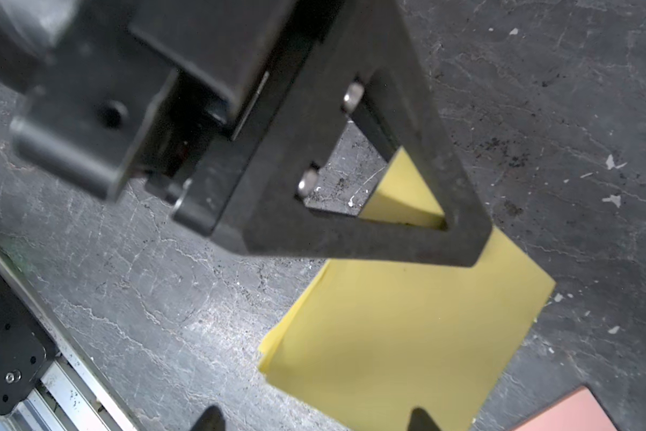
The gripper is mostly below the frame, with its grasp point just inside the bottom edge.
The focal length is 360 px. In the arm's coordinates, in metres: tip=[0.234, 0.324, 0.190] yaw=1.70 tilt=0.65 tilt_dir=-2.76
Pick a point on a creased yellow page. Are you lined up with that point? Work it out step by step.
Creased yellow page: at (393, 338)
Going straight down, the gripper lands at: (331, 403)
Gap right in the picture ≈ 0.019 m
Gap up in the picture ≈ 0.018 m
Picture right, in the arm's axes = (cos(yaw), sin(yaw)) = (cos(1.70), sin(1.70)) = (-0.129, 0.992)
Picture up, in the arm's axes = (-sin(yaw), cos(yaw)) = (-0.992, -0.129)
Move = gap right × picture right + gap up × picture up = 0.019 × (-0.129, 0.992) + 0.018 × (-0.992, -0.129) = (-0.020, 0.017) m
Goal = tip + move = (0.234, 0.324) + (-0.020, 0.017) = (0.214, 0.341) m
Length of the move = √((-0.020)² + 0.017²) = 0.026 m
Lined up (within 0.02 m)? 0.026 ≥ 0.02, so no
